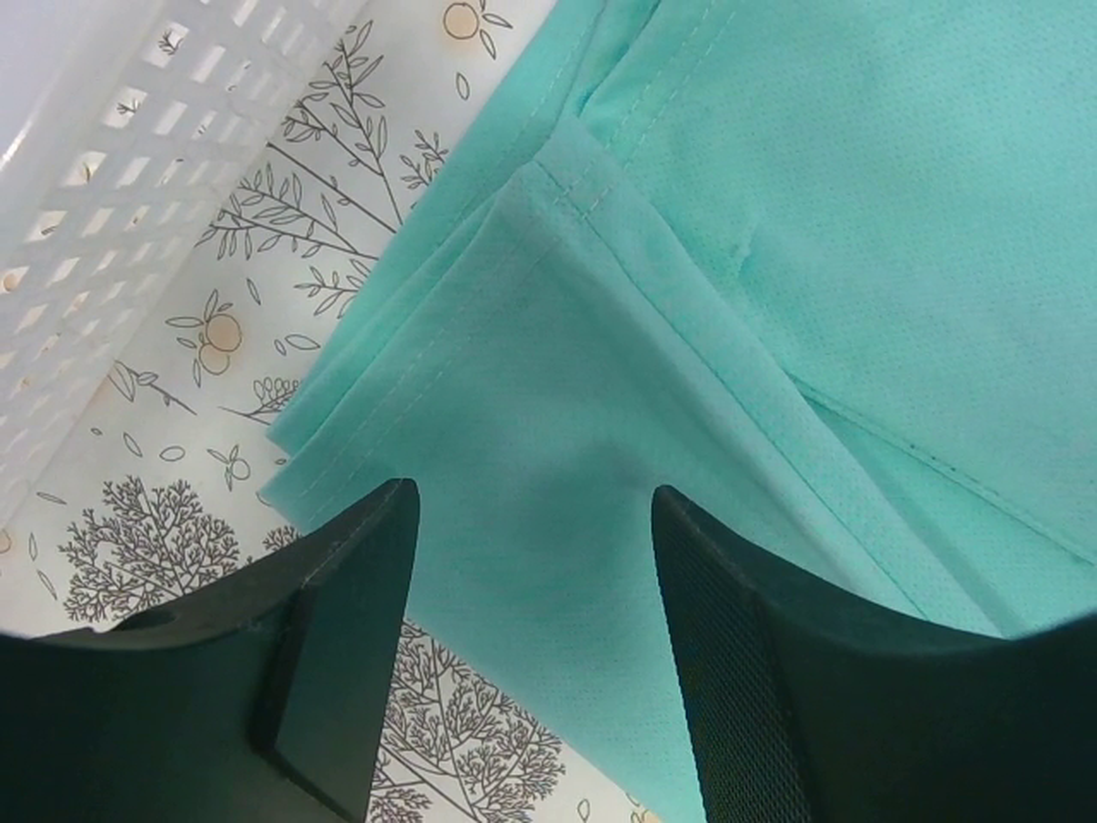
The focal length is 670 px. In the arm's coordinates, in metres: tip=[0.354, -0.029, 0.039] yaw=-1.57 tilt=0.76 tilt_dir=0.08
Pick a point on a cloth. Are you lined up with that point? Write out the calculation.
Cloth: at (751, 256)
Where the gripper would land if it went straight down: (535, 482)
Error right in the picture ≈ 0.050 m
Error up in the picture ≈ 0.055 m
Picture right, in the arm's axes = (cos(yaw), sin(yaw)) = (cos(-1.57), sin(-1.57)) = (0.001, -1.000)
Picture up, in the arm's axes = (-sin(yaw), cos(yaw)) = (1.000, 0.001)
Move = error right × picture right + error up × picture up = 0.050 × (0.001, -1.000) + 0.055 × (1.000, 0.001) = (0.055, -0.050) m
Target = tip + move = (0.354, -0.029) + (0.055, -0.050) = (0.409, -0.079) m
Length of the move = √(0.055² + (-0.050)²) = 0.074 m
Lined up (within 0.02 m)? 0.074 ≥ 0.02, so no
